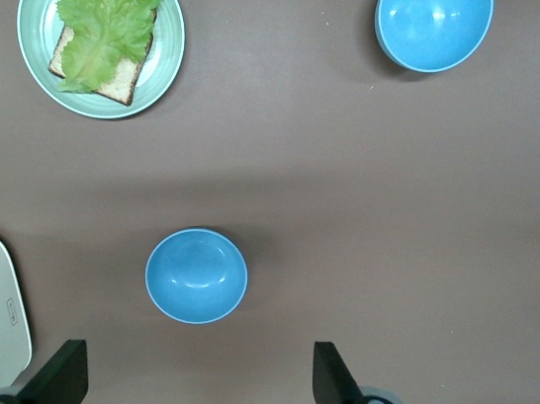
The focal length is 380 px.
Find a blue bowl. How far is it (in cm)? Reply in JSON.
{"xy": [196, 279], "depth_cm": 55.6}
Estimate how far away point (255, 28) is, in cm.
47.5
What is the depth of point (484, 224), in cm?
54.6
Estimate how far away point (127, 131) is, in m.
0.504
